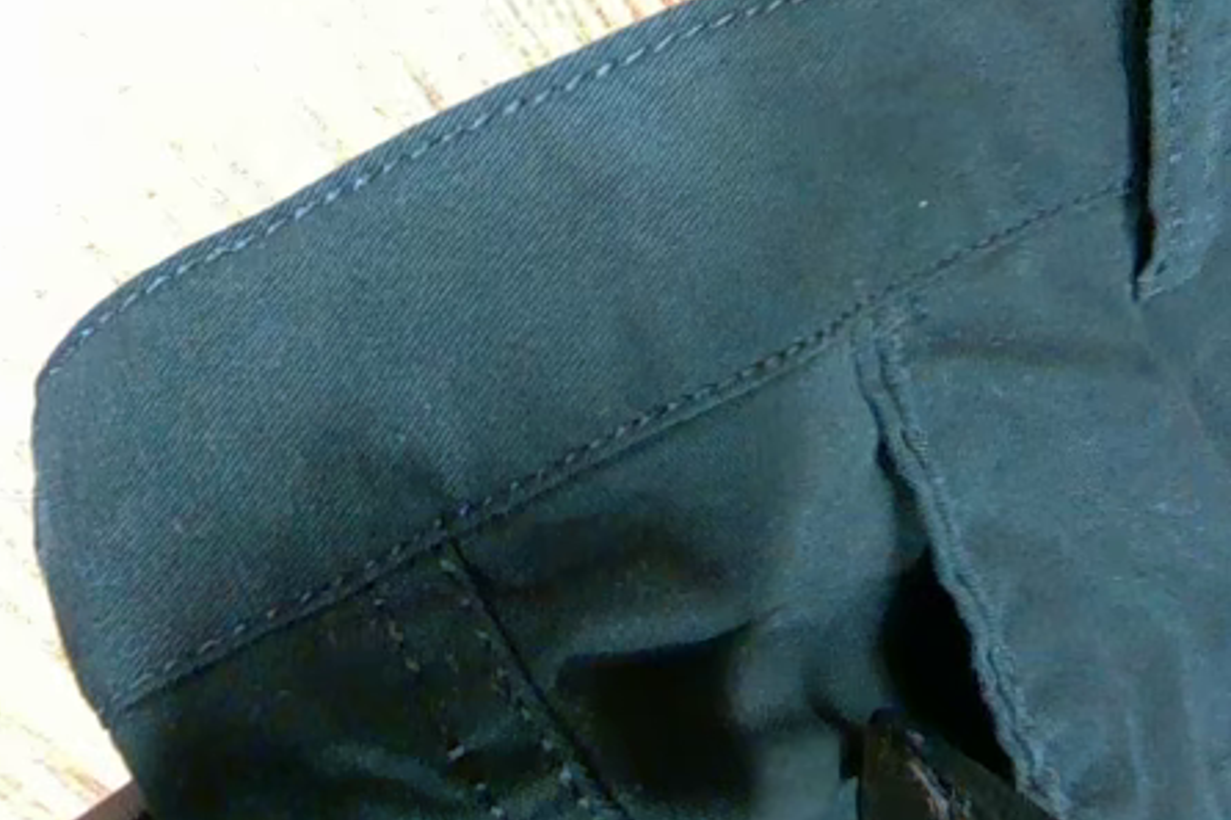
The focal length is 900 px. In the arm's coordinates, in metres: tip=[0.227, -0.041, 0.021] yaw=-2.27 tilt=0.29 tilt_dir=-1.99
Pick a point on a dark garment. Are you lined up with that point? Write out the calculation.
Dark garment: at (890, 310)
Where the gripper would land: (566, 755)
Error right in the picture ≈ 0.039 m
Error up in the picture ≈ 0.043 m
Picture right, in the arm's axes = (cos(yaw), sin(yaw)) = (cos(-2.27), sin(-2.27)) = (-0.644, -0.765)
Picture up, in the arm's axes = (-sin(yaw), cos(yaw)) = (0.765, -0.644)
Move = error right × picture right + error up × picture up = 0.039 × (-0.644, -0.765) + 0.043 × (0.765, -0.644) = (0.008, -0.058) m
Goal = tip + move = (0.227, -0.041) + (0.008, -0.058) = (0.235, -0.099) m
Length of the move = √(0.008² + (-0.058)²) = 0.059 m
Lined up (within 0.02 m)? 0.059 ≥ 0.02, so no
